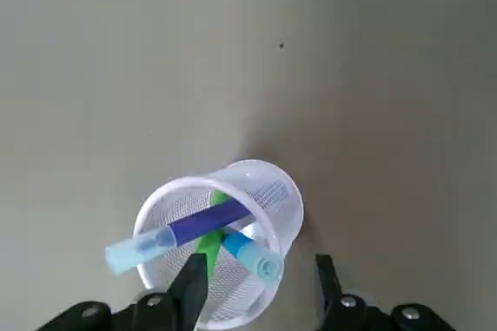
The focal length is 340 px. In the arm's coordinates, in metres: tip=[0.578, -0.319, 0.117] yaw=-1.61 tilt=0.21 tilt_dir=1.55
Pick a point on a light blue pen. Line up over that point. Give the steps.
Light blue pen: at (252, 256)
Where the gripper would land: (274, 250)
Gap right in the image ≈ -0.012 m
Gap up in the image ≈ -0.004 m
Image right, in the arm's axes = (cos(yaw), sin(yaw)) = (cos(-1.61), sin(-1.61)) = (-0.039, -0.999)
Image up, in the arm's axes = (-sin(yaw), cos(yaw)) = (0.999, -0.039)
Move = gap right × image right + gap up × image up = -0.012 × (-0.039, -0.999) + (-0.004) × (0.999, -0.039) = (-0.004, 0.012) m
New position = tip + move = (0.578, -0.319) + (-0.004, 0.012) = (0.574, -0.307) m
Distance to move = √((-0.004)² + 0.012²) = 0.013 m
Already lined up (within 0.02 m)? 0.013 < 0.02, so yes
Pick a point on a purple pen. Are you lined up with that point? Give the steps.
Purple pen: at (188, 228)
Where the gripper would land: (274, 250)
Gap right in the image ≈ -0.057 m
Gap up in the image ≈ 0.004 m
Image right, in the arm's axes = (cos(yaw), sin(yaw)) = (cos(-1.61), sin(-1.61)) = (-0.039, -0.999)
Image up, in the arm's axes = (-sin(yaw), cos(yaw)) = (0.999, -0.039)
Move = gap right × image right + gap up × image up = -0.057 × (-0.039, -0.999) + 0.004 × (0.999, -0.039) = (0.006, 0.057) m
New position = tip + move = (0.578, -0.319) + (0.006, 0.057) = (0.584, -0.262) m
Distance to move = √(0.006² + 0.057²) = 0.057 m
Lined up (within 0.02 m)? 0.057 ≥ 0.02, so no
